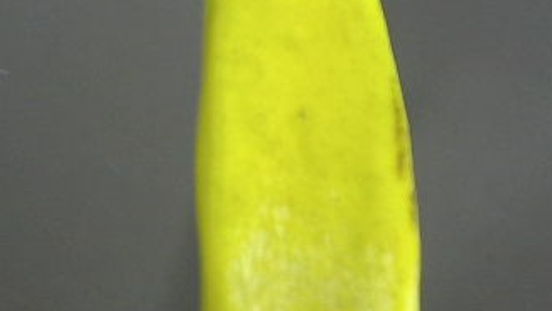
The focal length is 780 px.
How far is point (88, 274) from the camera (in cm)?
37.7
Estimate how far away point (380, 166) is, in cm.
11.7
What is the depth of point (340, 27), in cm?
12.7
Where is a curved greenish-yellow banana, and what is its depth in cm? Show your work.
Position in the image: (308, 229)
Opposite edges: (197, 168), (410, 166)
Span in pixels = sqrt((410 - 197)^2 + (168 - 166)^2) = 213 px
Physical span: about 3.3 cm
Distance from the camera = focal length * physical span / span in pixels = 780 * 3.3 / 213 = 12.1 cm
